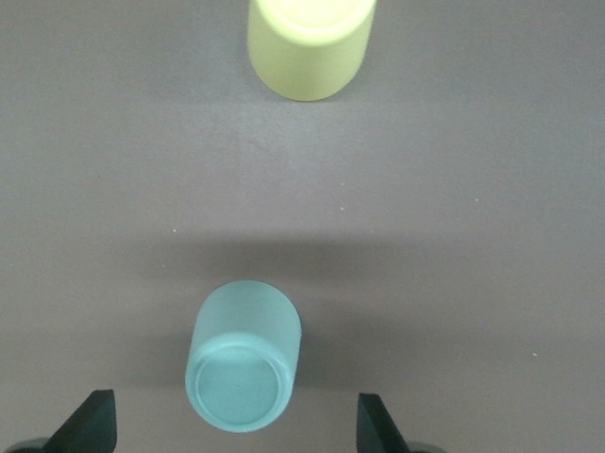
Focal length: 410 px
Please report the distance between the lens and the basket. I don't see the basket anywhere in the frame.
